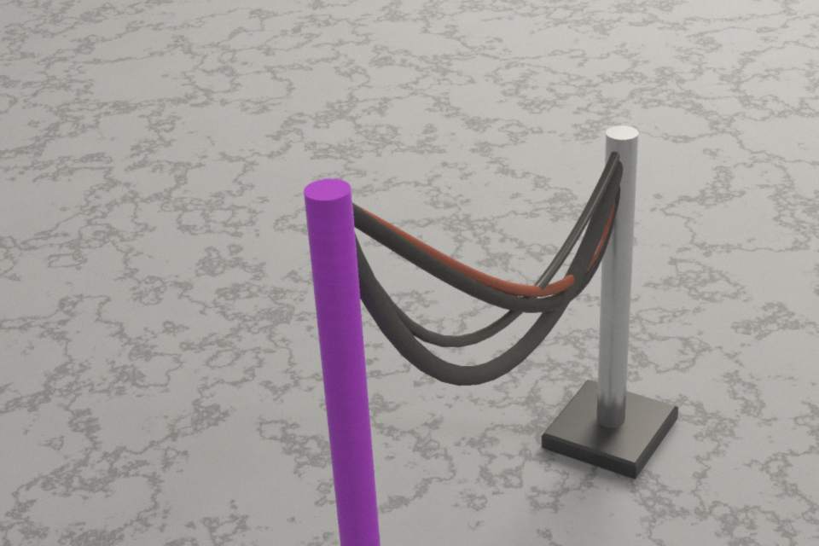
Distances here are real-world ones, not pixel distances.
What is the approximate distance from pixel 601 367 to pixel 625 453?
0.063 meters

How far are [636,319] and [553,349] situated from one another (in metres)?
0.083

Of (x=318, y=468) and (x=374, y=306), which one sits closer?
(x=374, y=306)

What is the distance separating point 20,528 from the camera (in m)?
0.893

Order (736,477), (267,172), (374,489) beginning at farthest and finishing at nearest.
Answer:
(267,172) → (736,477) → (374,489)

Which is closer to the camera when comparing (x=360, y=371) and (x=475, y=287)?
(x=360, y=371)

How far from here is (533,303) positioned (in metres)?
0.755

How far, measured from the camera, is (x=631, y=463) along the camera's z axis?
2.950ft

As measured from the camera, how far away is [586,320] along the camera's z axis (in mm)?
1083

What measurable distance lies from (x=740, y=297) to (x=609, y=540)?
33.0 cm

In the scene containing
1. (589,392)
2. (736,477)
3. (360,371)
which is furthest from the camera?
(589,392)

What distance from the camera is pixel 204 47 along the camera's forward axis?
1.685m

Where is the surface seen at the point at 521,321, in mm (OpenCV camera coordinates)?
(95, 41, 1087)

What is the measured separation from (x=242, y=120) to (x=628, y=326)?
2.328 feet

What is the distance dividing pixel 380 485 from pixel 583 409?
0.163 metres

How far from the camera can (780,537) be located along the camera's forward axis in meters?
0.848

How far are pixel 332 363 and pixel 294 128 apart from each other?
0.900 metres

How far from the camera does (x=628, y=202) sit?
0.838 metres

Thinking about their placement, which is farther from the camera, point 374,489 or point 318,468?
point 318,468

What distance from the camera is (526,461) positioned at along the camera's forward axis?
0.928m

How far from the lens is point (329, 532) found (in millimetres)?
874

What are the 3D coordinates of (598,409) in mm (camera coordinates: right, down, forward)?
(138, 99, 933)

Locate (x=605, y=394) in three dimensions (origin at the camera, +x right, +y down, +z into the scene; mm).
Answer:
(141, 88, 920)
